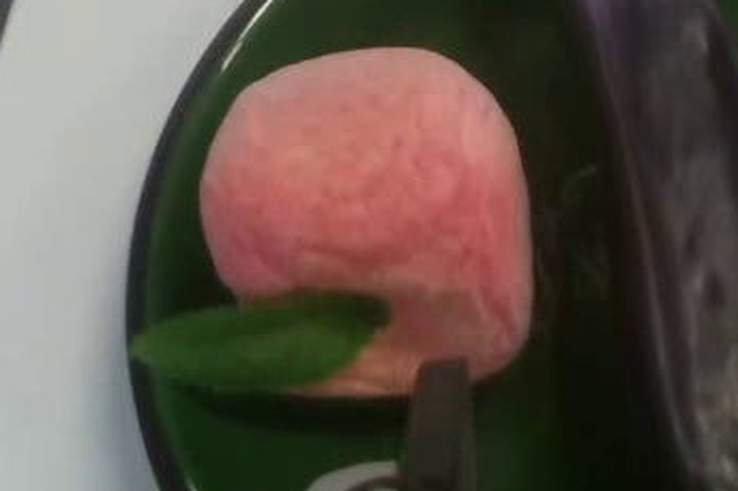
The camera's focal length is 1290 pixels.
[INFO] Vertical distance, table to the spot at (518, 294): 43 mm
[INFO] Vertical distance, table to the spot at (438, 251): 61 mm
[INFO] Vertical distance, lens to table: 273 mm
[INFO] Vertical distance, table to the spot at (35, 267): 0 mm
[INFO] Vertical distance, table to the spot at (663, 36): 50 mm
